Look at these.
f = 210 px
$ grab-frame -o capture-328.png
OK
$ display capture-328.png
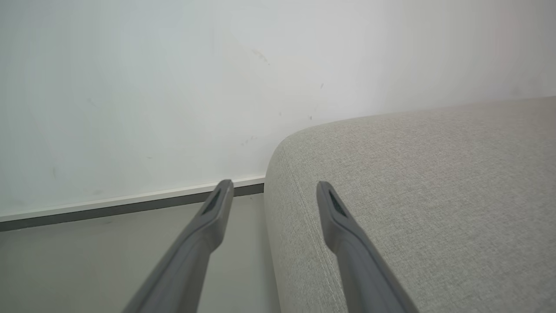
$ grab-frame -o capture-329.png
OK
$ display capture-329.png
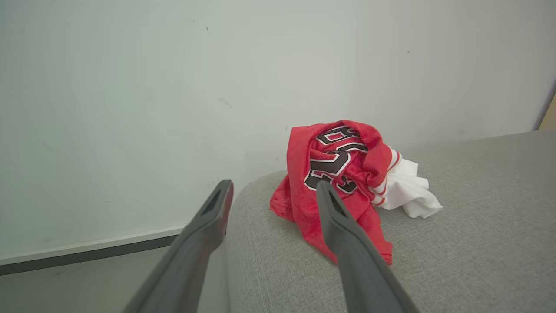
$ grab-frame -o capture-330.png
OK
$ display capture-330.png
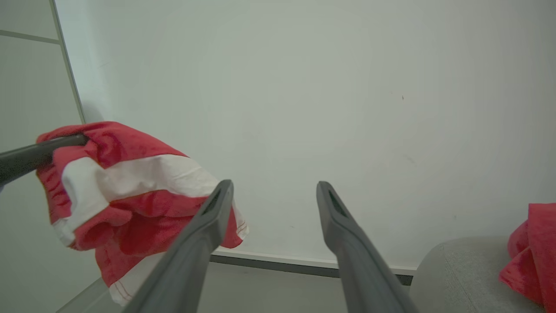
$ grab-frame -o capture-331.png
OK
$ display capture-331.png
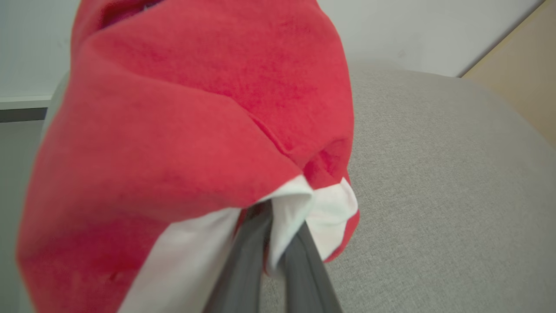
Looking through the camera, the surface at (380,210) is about eighteen centimetres away.
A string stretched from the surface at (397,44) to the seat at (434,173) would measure fifty-five centimetres.
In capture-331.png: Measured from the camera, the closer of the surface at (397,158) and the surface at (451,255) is the surface at (451,255).
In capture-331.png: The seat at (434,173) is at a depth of twenty-two centimetres.
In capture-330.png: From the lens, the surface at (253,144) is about seventy centimetres away.
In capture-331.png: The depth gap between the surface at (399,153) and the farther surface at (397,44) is thirty-seven centimetres.
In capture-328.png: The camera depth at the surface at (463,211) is eighteen centimetres.
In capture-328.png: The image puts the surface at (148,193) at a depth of sixty-seven centimetres.
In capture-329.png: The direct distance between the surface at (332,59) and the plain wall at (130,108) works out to fifty-one centimetres.
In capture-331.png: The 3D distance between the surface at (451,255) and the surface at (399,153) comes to ten centimetres.
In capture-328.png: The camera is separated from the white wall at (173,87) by fifty-one centimetres.
